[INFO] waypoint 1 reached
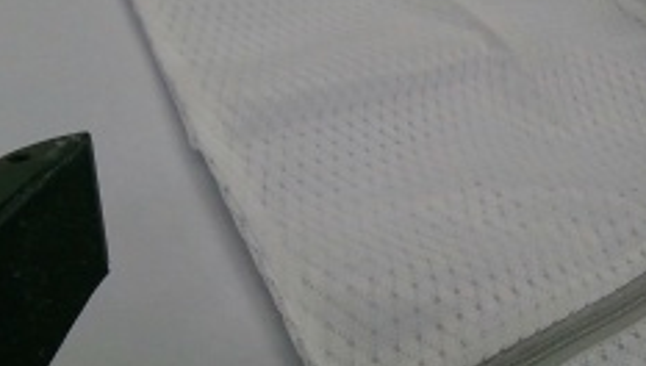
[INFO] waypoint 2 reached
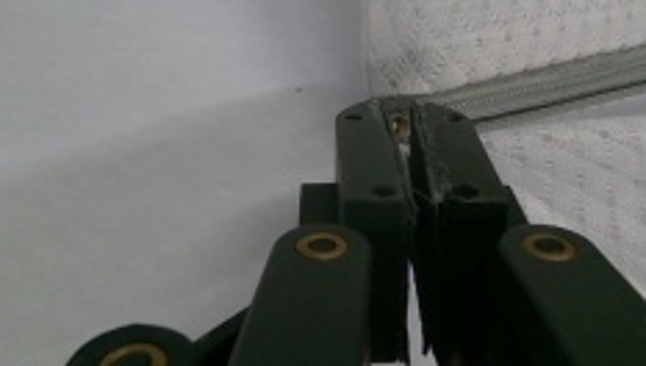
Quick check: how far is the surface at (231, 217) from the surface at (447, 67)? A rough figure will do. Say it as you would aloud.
eight centimetres

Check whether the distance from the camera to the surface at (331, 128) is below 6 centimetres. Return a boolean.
false

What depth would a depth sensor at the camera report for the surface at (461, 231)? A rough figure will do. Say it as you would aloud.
eight centimetres

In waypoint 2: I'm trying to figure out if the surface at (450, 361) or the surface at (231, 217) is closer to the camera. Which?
the surface at (450, 361)

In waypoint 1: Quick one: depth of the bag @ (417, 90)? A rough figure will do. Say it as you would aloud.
twenty-six centimetres

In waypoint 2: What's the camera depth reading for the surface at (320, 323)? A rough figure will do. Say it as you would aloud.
six centimetres

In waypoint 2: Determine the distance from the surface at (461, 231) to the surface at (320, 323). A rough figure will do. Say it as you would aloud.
three centimetres

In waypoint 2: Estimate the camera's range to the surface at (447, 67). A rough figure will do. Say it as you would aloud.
sixteen centimetres

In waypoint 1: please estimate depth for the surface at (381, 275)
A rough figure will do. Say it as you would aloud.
twenty centimetres

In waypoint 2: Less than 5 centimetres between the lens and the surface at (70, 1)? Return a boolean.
false

